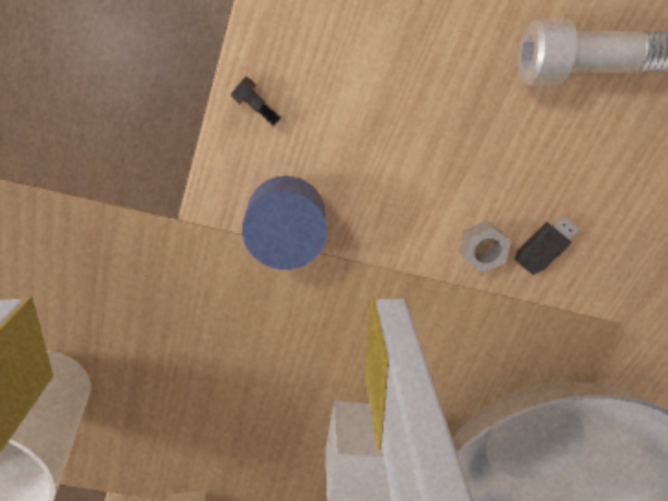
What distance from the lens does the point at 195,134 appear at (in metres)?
1.069

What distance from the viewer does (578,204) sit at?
330 millimetres

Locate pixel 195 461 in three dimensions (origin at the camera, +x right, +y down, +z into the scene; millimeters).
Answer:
(-110, 167, 404)

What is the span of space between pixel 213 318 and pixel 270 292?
0.144 feet

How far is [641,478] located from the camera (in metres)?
0.394

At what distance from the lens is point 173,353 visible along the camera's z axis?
1.181 ft

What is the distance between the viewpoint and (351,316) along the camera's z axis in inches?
13.94

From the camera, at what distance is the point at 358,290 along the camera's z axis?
34.6 centimetres

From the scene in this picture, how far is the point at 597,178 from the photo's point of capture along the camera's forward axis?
1.060 ft

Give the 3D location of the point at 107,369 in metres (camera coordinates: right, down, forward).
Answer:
(-0.162, 0.085, 0.363)

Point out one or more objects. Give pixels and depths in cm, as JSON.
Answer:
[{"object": "nut", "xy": [490, 256], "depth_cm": 33.4}, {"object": "plug", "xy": [545, 244], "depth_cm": 33.1}, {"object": "block", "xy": [355, 461], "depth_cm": 34.1}, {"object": "bolt", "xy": [254, 100], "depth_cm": 28.4}, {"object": "bowl", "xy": [578, 479], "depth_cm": 41.8}, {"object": "cylinder", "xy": [285, 222], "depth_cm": 29.2}]

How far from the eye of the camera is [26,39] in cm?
97.8
